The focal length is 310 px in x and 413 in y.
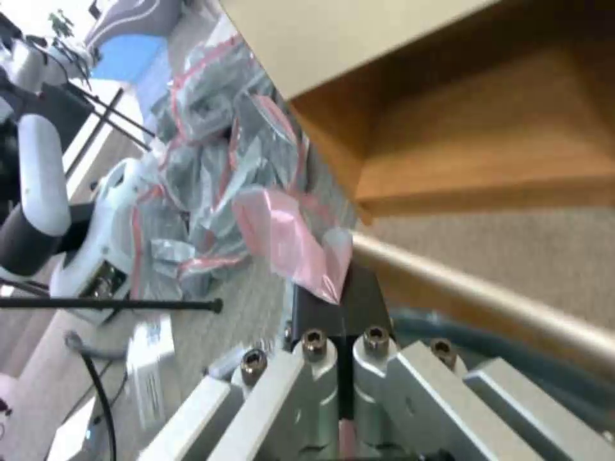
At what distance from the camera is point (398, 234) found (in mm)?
601

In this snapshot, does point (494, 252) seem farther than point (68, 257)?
No

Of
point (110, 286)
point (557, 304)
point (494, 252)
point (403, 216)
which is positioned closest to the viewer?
point (557, 304)

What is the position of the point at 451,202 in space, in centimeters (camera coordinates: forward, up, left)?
(53.7, 3.8, -25.0)

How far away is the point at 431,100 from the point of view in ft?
1.973

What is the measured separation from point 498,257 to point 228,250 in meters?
0.615

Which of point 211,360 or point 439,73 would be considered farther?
point 211,360

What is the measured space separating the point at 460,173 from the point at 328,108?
23.9 cm

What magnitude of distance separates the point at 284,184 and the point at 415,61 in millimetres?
369

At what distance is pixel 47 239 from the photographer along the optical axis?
1.046 m

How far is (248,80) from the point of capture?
102.0 cm

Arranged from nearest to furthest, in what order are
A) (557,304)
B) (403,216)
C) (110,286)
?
(557,304), (403,216), (110,286)

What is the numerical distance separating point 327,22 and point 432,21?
0.388 ft

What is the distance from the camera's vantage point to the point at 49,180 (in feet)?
3.582

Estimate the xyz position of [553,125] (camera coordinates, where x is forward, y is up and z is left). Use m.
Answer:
(0.435, 0.113, -0.347)

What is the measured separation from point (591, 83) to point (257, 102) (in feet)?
2.194

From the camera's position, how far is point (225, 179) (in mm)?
896

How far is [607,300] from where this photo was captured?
36.5cm

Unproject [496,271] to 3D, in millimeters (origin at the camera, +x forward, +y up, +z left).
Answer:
(463, -45, -282)

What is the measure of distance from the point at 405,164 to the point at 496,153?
0.148 m

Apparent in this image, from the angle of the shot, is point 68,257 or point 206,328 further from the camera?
point 68,257

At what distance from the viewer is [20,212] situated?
3.344 feet

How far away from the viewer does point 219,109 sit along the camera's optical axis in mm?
964
